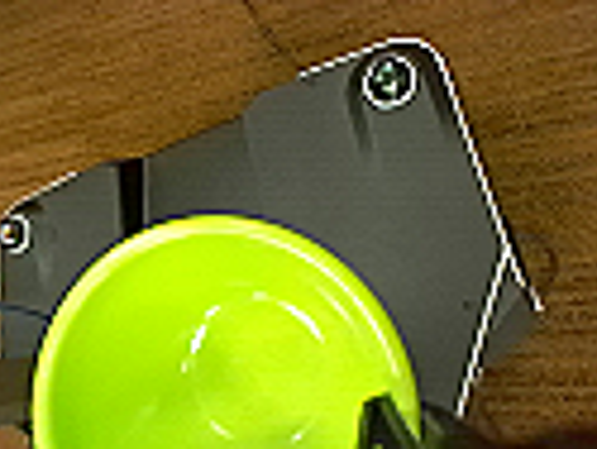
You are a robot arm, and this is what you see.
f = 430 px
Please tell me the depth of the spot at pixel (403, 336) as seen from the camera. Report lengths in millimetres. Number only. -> 377
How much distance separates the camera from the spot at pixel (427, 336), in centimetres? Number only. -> 36.7
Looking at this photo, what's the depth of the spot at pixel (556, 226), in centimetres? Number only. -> 58.6
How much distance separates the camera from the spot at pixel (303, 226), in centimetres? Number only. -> 44.6
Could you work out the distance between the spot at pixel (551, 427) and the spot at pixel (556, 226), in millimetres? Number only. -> 281
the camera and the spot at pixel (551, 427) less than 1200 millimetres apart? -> Yes.
